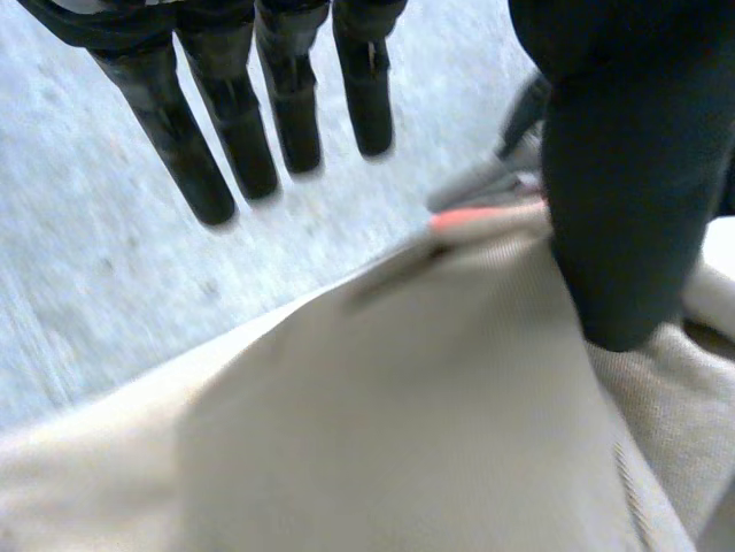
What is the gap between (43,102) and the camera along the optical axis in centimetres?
51.5

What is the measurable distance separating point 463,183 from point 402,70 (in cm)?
50.1

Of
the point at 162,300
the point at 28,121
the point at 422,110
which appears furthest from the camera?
the point at 422,110

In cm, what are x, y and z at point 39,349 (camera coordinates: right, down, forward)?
(-37.7, 7.9, 51.2)

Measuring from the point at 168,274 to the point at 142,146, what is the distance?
0.559 feet

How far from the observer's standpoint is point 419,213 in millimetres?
967

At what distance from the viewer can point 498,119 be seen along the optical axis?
46.35 inches

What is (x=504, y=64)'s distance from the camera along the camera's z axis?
47.21 inches

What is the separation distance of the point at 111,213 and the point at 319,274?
0.334 metres

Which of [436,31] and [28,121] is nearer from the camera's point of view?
[28,121]

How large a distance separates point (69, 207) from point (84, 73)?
166 mm

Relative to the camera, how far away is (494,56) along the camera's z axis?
1.164 m

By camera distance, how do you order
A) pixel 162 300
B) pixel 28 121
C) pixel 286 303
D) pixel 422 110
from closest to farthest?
pixel 28 121, pixel 162 300, pixel 286 303, pixel 422 110

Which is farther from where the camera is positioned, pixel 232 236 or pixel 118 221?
pixel 232 236

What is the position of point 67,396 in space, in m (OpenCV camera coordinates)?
(-0.358, 0.138, 0.530)

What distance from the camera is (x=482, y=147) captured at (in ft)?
3.707

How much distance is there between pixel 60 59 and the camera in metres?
0.526

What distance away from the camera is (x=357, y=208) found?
845mm

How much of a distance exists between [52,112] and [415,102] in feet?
2.181

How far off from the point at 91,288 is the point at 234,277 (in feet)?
0.624

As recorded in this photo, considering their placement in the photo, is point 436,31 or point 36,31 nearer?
point 36,31

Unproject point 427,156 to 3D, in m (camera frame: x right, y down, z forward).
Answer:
(0.129, -0.268, 0.984)

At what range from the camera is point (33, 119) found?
0.509m
